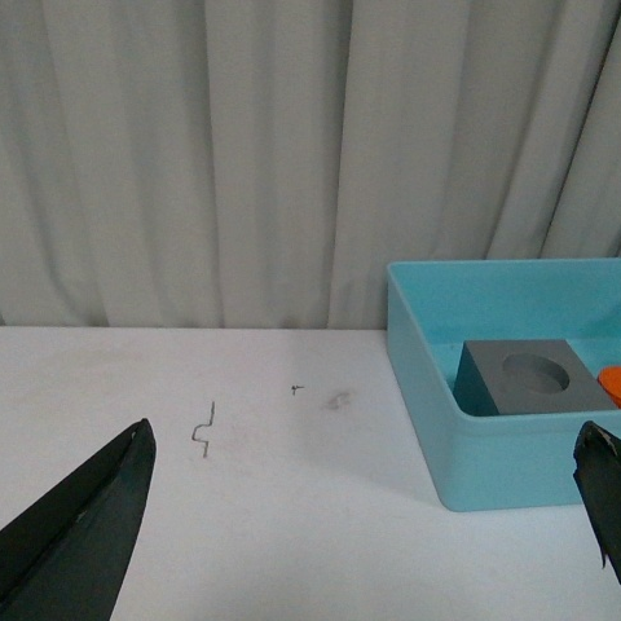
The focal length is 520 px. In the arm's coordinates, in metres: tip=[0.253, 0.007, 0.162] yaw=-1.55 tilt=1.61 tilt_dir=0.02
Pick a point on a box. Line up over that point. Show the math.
Box: at (490, 462)
Spot straight below the gripper: below the image
Gap right in the image ≈ 0.126 m
Gap up in the image ≈ 0.190 m
Image right, in the arm's axes = (cos(yaw), sin(yaw)) = (cos(-1.55), sin(-1.55)) = (0.021, -1.000)
Image up, in the arm's axes = (-sin(yaw), cos(yaw)) = (1.000, 0.021)
Move = gap right × image right + gap up × image up = 0.126 × (0.021, -1.000) + 0.190 × (1.000, 0.021) = (0.193, -0.122) m
Goal = tip + move = (0.253, 0.007) + (0.193, -0.122) = (0.446, -0.115) m
Distance to move = √(0.193² + (-0.122)²) = 0.228 m
Lined up before the move (within 0.02 m)? 0.228 ≥ 0.02, so no
